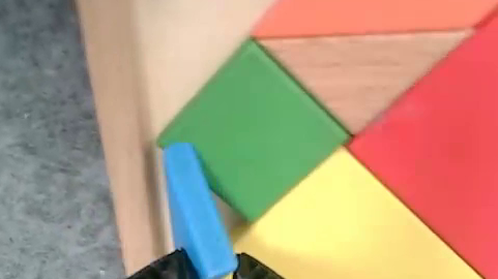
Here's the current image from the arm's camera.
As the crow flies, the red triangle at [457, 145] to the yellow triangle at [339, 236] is 0.039 m.
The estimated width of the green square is 0.035 m.
